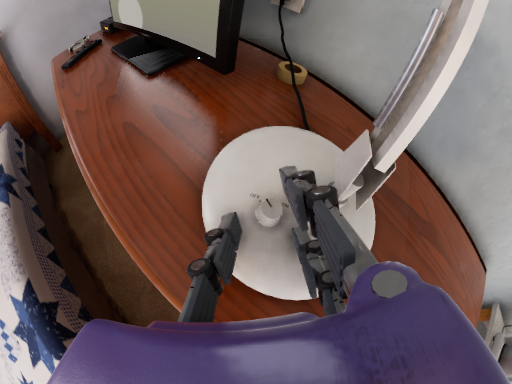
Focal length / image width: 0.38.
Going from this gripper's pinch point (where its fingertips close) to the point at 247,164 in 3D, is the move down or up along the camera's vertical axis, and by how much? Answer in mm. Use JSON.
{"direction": "up", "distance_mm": 56}

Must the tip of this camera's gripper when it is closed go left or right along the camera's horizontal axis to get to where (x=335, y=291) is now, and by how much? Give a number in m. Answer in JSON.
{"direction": "right", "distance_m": 0.039}

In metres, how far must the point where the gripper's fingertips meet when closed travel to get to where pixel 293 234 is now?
0.03

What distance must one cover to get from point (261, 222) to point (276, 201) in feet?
0.07

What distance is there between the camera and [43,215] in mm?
530

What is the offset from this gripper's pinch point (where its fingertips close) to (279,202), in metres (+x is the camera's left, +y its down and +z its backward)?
(-0.015, -0.018, -0.024)

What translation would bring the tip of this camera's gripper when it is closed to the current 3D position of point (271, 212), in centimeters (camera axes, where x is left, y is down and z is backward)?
(-0.7, -1.0, -1.9)

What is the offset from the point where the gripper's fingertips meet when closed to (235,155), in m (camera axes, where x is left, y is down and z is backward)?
(0.028, -0.066, -0.060)

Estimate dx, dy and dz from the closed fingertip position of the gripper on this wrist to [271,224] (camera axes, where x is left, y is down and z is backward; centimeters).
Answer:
(-0.8, 0.2, -2.7)

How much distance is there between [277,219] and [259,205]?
0.02 m

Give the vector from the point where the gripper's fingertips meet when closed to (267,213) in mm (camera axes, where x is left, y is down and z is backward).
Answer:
(-4, -9, -18)

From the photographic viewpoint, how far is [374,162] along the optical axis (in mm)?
119

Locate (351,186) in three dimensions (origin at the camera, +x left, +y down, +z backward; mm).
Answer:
(-79, -5, -149)

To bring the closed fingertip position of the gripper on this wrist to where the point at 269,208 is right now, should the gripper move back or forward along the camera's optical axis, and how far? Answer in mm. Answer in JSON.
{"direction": "forward", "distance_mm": 20}

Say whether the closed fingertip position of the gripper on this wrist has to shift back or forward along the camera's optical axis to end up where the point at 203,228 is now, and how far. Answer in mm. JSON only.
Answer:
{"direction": "forward", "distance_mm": 55}

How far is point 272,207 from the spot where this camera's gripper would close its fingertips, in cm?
2.6

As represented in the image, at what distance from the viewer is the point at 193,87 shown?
0.950 feet

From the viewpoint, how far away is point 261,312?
17.2cm

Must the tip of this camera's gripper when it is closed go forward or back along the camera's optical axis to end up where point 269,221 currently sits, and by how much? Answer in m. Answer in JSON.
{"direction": "forward", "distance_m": 0.020}
